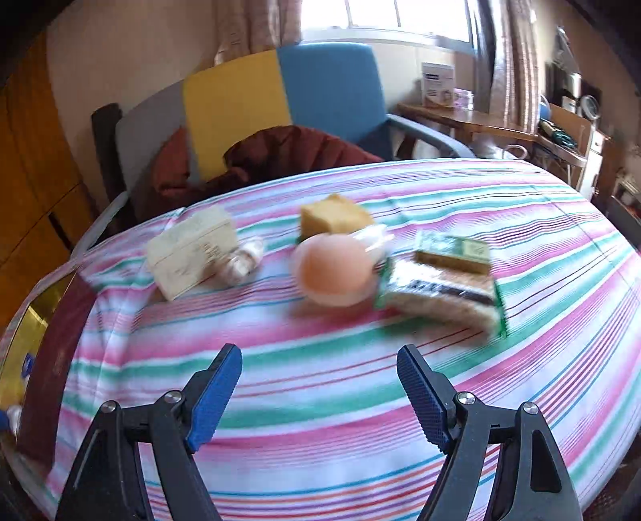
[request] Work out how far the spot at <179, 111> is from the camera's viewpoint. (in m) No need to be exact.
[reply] roughly 0.65m
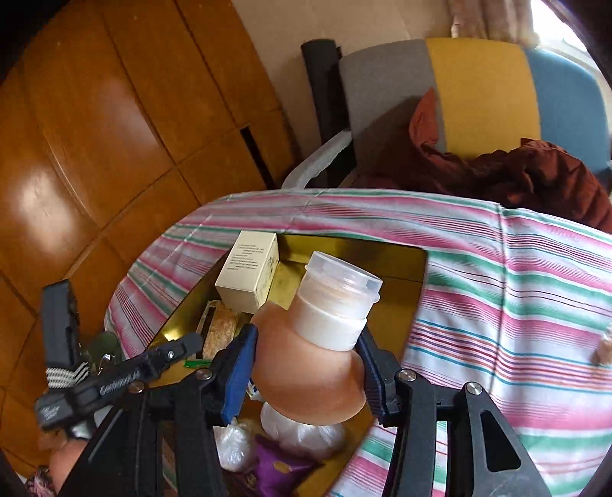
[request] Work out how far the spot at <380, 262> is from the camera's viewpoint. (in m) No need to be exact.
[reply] roughly 0.25m
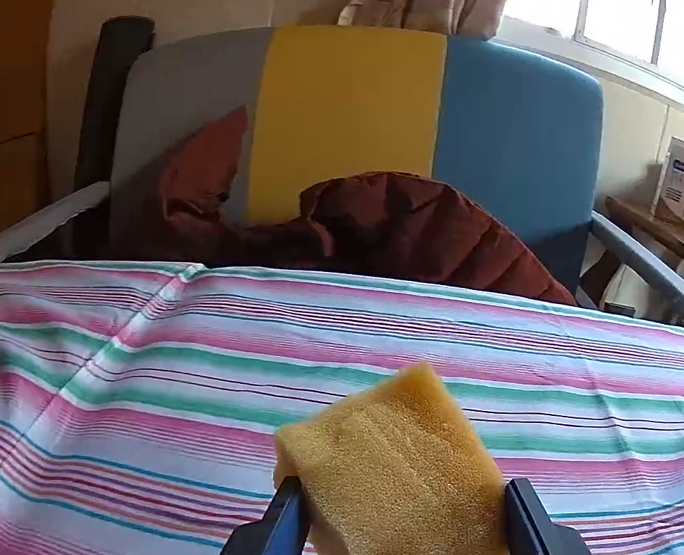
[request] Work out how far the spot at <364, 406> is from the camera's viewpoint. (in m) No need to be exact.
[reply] roughly 0.12m
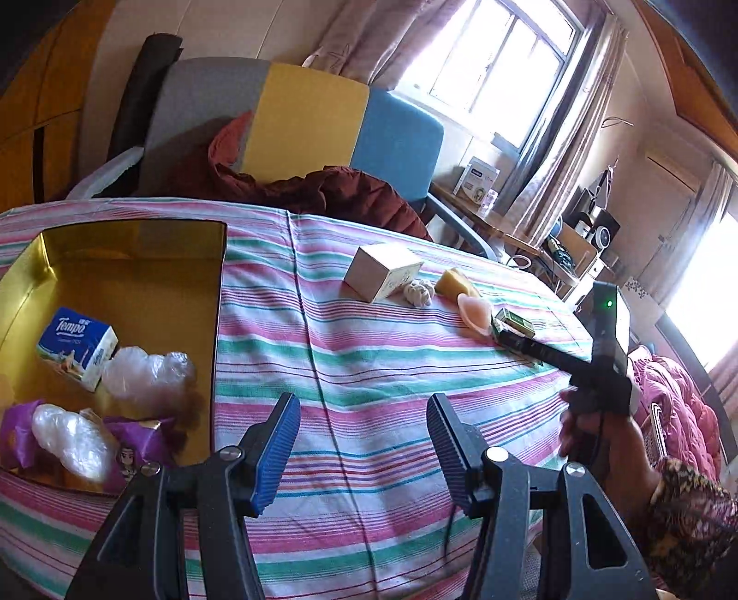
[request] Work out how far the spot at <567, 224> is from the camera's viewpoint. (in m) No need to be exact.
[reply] roughly 1.86m
